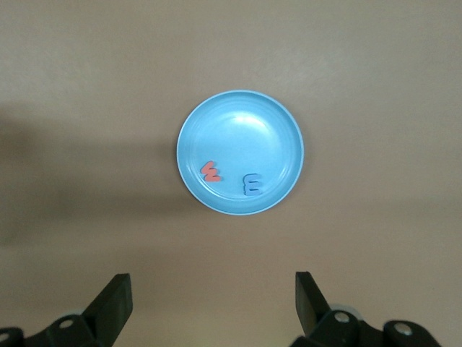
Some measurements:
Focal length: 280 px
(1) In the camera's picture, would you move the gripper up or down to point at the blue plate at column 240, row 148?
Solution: Up.
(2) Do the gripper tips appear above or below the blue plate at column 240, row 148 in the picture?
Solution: Below.
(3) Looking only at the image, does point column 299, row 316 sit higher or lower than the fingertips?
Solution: Lower.
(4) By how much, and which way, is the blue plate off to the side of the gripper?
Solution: Right: 26 mm.
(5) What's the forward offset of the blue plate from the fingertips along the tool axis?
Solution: 297 mm.
